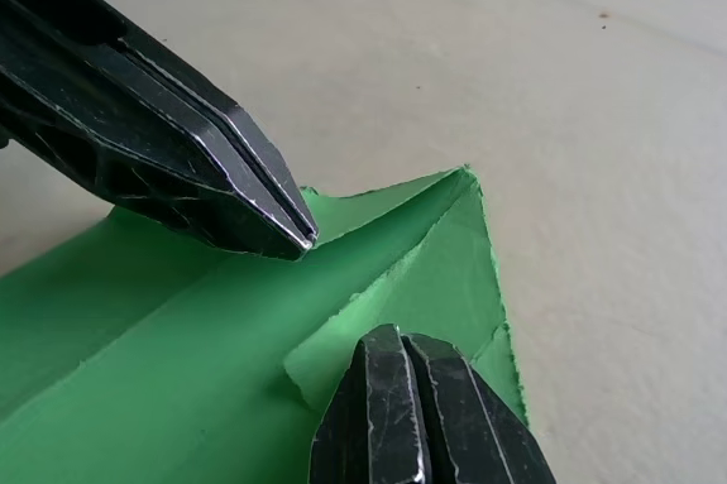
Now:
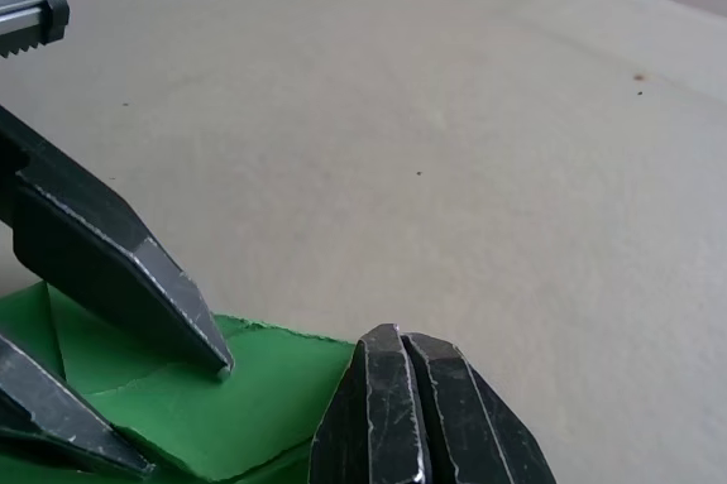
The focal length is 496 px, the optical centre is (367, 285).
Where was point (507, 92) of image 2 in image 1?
[494, 34]
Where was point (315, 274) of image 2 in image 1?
[335, 168]
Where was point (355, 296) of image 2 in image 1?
[370, 182]
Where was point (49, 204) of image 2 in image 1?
[127, 88]
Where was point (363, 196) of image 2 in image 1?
[373, 112]
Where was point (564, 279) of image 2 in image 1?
[542, 168]
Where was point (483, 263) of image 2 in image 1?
[475, 157]
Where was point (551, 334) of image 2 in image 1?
[532, 205]
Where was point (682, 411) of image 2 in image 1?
[637, 254]
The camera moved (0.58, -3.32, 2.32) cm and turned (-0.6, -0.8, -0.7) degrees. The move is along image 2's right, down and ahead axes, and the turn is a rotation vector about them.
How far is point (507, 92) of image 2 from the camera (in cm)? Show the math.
Same point in image 1: (494, 34)
Lens distortion: small
Corrected for the turn = (494, 34) rotated by (0.6, 0.8, 0.7) degrees = (505, 28)
Disparity in y = 28 - 92 = -64 px
Pixels from centre = 28 - 285 = -257 px
Depth = (focal length * move down - pixels from centre * move ahead) / disparity = (496 * (-3.32) - (-257) * 2.32) / (-64) = (-1646.72 - (-596.24)) / (-64) = -1050.48 / (-64) = 16.4 cm
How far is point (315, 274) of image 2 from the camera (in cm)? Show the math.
Same point in image 1: (335, 168)
Lens distortion: small
Corrected for the turn = (335, 168) rotated by (0.6, 0.8, 0.7) degrees = (343, 162)
Disparity in y = 162 - 274 = -112 px
Pixels from centre = 162 - 285 = -123 px
Depth = (focal length * move down - pixels from centre * move ahead) / disparity = (496 * (-3.32) - (-123) * 2.32) / (-112) = (-1646.72 - (-285.36)) / (-112) = -1361.36 / (-112) = 12.2 cm
